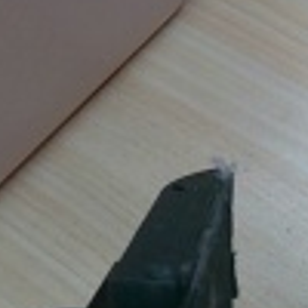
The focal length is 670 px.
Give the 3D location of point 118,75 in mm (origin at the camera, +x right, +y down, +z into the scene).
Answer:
(-8, -21, 188)

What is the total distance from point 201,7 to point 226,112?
38mm

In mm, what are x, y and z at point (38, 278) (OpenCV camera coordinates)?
(-25, 29, 162)

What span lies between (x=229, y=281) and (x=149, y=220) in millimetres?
17

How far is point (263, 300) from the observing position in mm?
145

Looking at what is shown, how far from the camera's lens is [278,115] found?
0.553 feet

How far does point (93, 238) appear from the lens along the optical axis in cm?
16.3

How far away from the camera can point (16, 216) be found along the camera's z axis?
0.564 feet

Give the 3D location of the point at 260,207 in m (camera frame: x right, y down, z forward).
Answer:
(0.025, 0.013, 0.156)

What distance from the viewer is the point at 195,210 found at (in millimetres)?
88

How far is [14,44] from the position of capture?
0.158 metres

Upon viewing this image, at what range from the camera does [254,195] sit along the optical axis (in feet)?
0.521

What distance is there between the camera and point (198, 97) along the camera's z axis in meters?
0.178

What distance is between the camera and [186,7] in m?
0.196

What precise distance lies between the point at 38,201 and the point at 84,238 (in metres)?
0.017
